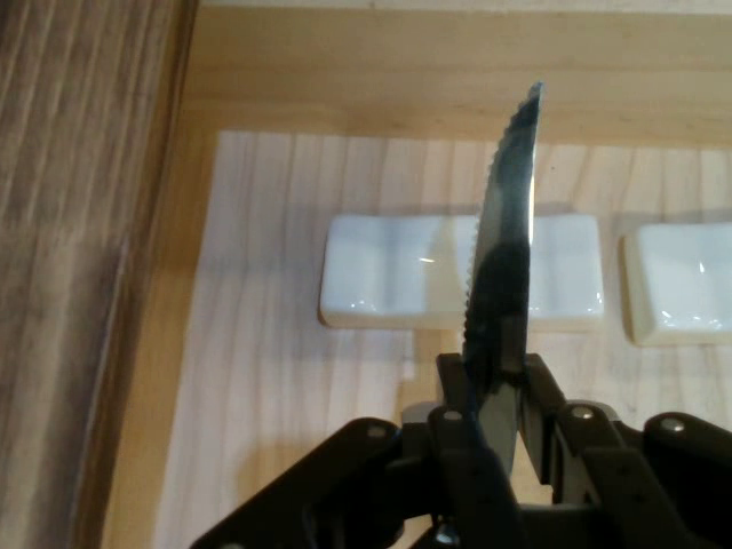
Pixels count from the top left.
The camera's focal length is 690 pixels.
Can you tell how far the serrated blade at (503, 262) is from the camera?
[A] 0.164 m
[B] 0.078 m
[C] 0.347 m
A
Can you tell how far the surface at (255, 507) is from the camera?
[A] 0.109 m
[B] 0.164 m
A
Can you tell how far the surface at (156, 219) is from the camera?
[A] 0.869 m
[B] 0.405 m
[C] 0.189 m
C
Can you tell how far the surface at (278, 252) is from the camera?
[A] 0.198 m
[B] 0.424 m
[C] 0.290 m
C
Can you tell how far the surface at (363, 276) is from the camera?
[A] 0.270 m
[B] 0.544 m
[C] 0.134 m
A
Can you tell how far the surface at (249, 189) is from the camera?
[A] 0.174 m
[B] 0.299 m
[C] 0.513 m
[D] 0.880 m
B
